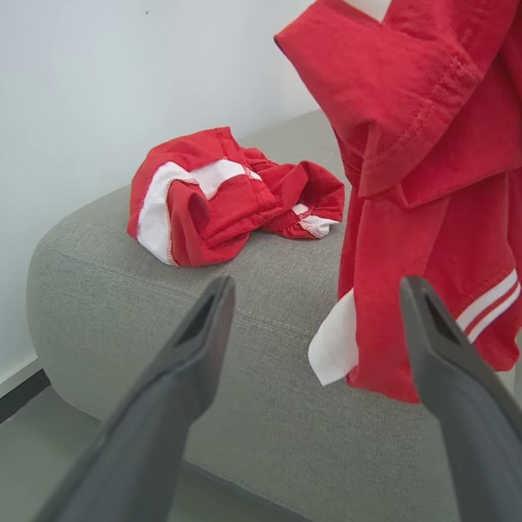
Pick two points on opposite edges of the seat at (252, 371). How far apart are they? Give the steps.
Real size: about 28.7 cm
Endpoints: (206, 472), (314, 240)
Size in pixels = sqrt((314 - 206)^2 + (472 - 240)^2) = 256 px
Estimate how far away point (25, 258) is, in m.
0.594
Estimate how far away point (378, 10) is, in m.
0.201
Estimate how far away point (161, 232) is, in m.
0.398
